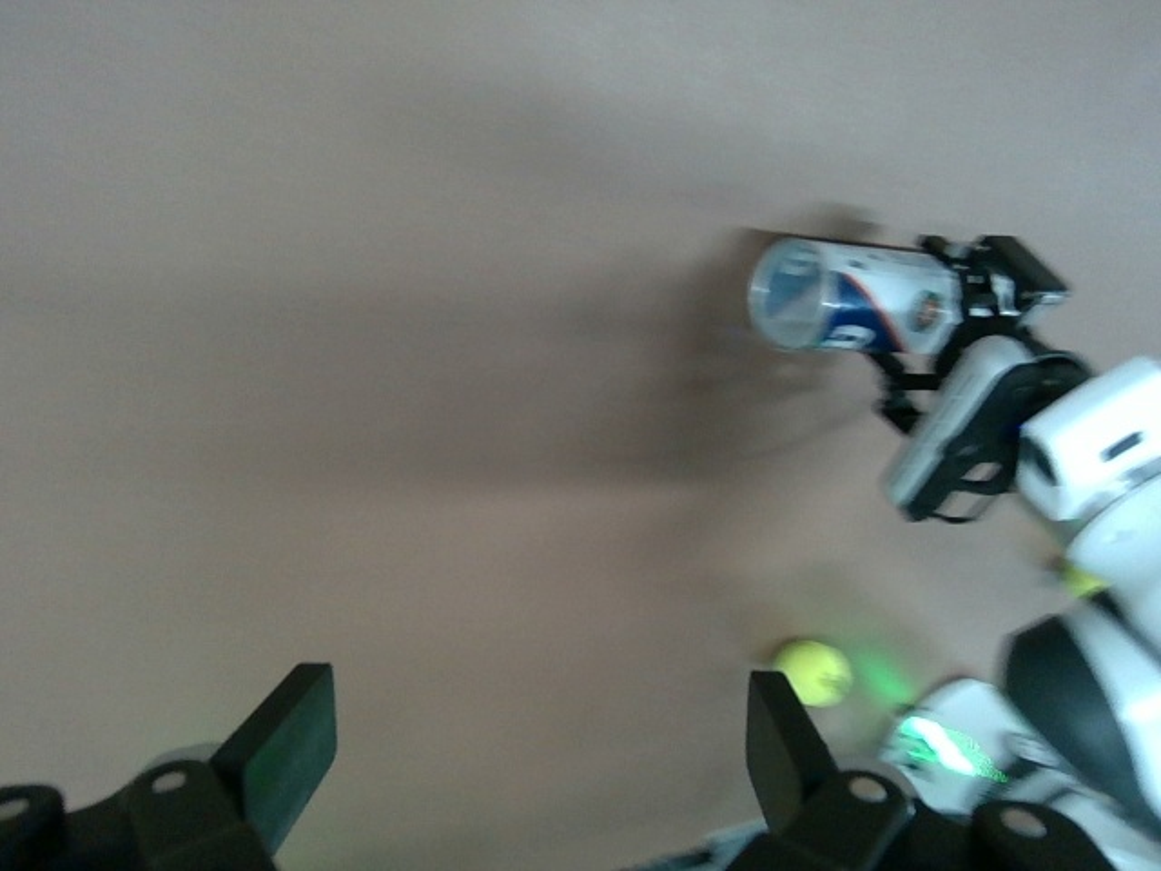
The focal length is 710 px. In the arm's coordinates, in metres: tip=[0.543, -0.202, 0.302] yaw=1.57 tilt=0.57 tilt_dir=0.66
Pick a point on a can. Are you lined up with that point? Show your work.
Can: pixel (835, 300)
Going straight down, the gripper lands at: (375, 307)
Offset right in the image ≈ 0.255 m
Offset up in the image ≈ -0.002 m
Image right, in the arm's axes = (cos(yaw), sin(yaw)) = (cos(1.57), sin(1.57)) = (0.001, 1.000)
Image up, in the arm's axes = (-sin(yaw), cos(yaw)) = (-1.000, 0.001)
Move = offset right × image right + offset up × image up = 0.255 × (0.001, 1.000) + (-0.002) × (-1.000, 0.001) = (0.002, 0.255) m
New position = tip + move = (0.543, -0.202) + (0.002, 0.255) = (0.545, 0.053) m
Length of the move = √(0.002² + 0.255²) = 0.255 m
Lined up (within 0.02 m)? 0.255 ≥ 0.02, so no
